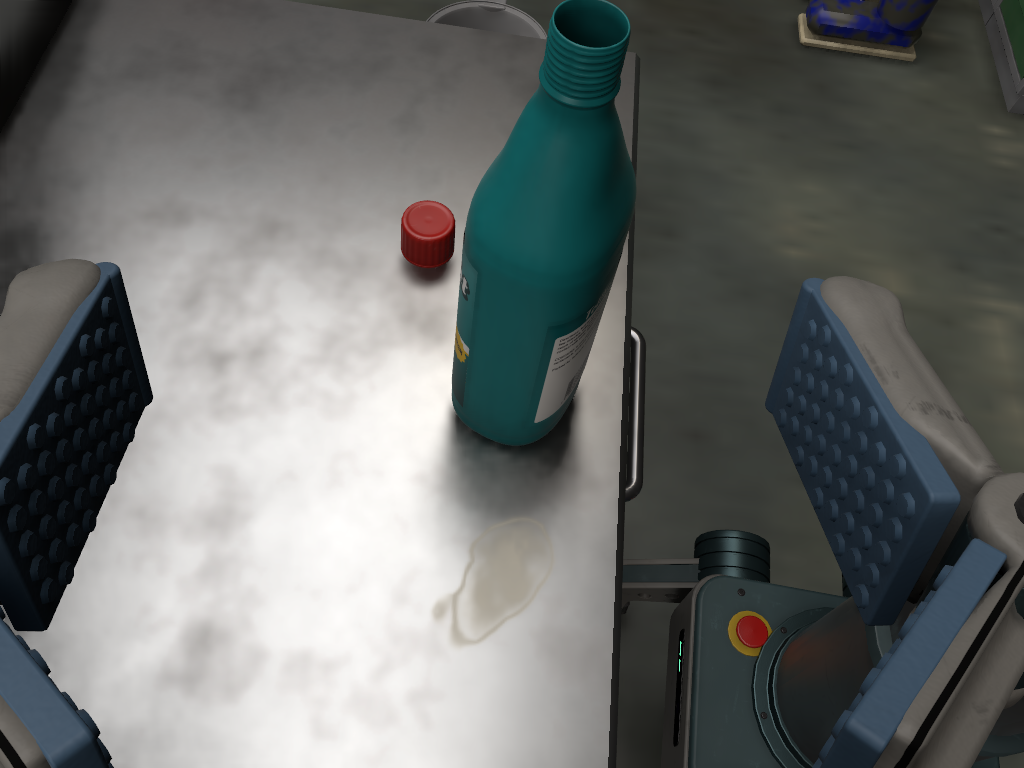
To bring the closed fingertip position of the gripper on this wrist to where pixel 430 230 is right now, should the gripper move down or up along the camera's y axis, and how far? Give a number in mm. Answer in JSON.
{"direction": "up", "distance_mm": 90}

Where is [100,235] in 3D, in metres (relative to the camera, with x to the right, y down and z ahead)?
(-0.265, -0.095, 0.580)

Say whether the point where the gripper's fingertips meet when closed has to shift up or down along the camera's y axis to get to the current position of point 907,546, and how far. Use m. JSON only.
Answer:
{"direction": "down", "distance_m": 0.026}

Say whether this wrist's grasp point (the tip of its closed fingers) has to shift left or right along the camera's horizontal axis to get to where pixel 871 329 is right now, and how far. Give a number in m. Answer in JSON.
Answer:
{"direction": "right", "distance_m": 0.055}

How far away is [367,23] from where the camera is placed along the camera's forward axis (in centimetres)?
70.7

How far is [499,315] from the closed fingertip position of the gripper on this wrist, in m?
0.288

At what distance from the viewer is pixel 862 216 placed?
181.4cm

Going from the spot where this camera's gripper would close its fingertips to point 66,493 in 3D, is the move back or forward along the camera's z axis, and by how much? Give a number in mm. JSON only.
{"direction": "back", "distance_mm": 26}

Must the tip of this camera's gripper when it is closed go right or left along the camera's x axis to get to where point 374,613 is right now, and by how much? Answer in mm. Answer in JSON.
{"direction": "left", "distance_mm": 66}

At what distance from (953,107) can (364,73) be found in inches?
69.58

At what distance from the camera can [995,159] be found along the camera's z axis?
6.360 feet

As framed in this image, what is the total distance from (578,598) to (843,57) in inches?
76.08

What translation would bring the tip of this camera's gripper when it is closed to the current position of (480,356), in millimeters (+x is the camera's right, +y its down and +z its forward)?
(-10, -7, 324)

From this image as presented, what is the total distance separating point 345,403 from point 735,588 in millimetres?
587

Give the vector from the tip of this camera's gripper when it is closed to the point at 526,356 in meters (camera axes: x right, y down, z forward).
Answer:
(0.014, -0.006, 0.307)

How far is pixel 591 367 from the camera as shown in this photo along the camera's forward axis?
56.6cm

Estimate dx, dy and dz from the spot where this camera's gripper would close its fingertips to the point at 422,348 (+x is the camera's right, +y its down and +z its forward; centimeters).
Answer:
(-4.9, -1.5, 42.5)

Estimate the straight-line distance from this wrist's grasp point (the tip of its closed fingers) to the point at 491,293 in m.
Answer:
0.278

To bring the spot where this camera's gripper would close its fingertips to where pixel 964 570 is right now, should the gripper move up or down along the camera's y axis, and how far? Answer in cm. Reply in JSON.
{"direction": "down", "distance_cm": 2.6}

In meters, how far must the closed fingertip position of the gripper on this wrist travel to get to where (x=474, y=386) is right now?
0.352
